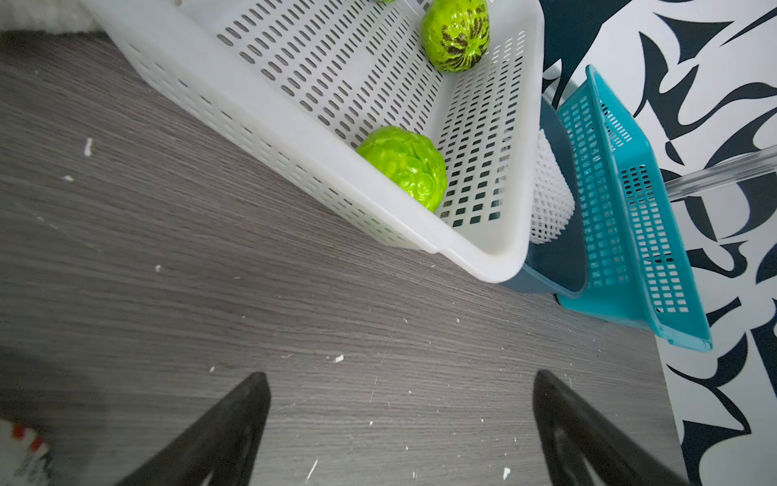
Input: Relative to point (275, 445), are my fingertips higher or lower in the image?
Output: Higher
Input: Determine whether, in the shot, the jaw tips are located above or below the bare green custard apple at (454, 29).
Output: Below
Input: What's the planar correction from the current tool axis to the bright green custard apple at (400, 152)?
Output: 0.4 cm right / 5.3 cm up
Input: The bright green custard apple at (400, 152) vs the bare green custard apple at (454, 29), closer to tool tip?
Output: The bright green custard apple
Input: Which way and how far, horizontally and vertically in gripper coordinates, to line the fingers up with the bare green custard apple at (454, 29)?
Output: 6.1 cm right / 13.8 cm up
